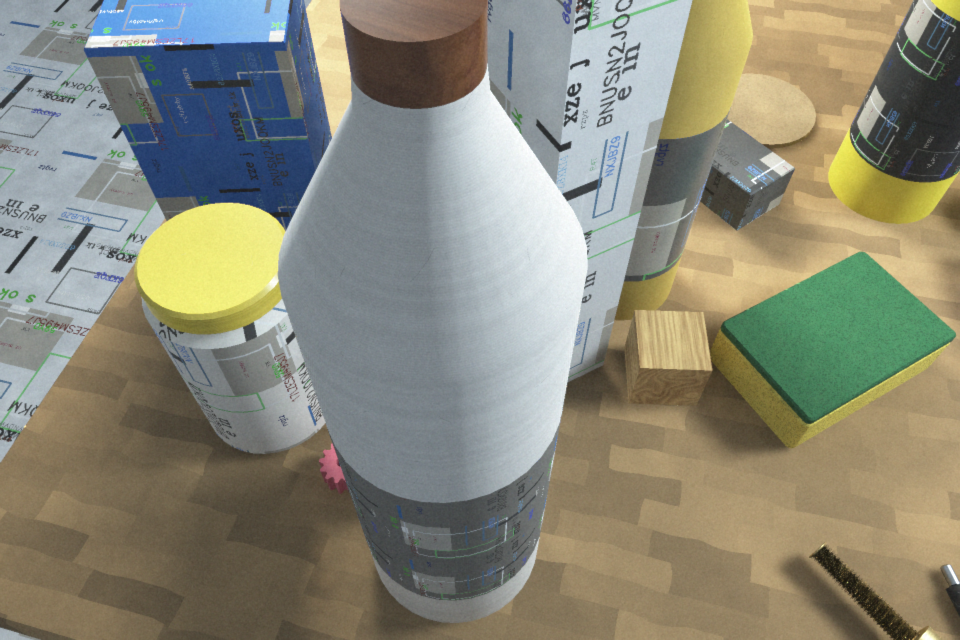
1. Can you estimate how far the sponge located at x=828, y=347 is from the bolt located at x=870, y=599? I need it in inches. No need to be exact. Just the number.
5
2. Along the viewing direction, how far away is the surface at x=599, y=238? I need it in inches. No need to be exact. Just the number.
14
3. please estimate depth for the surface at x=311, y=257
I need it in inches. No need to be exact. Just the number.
8
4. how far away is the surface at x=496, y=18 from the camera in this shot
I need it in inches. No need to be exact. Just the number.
12
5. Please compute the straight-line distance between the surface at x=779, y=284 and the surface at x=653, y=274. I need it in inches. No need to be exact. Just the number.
4
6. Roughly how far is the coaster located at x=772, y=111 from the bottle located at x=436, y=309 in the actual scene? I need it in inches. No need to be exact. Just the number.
20
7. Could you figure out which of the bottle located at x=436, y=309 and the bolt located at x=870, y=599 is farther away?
bolt
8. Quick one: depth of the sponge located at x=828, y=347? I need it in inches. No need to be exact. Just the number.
17
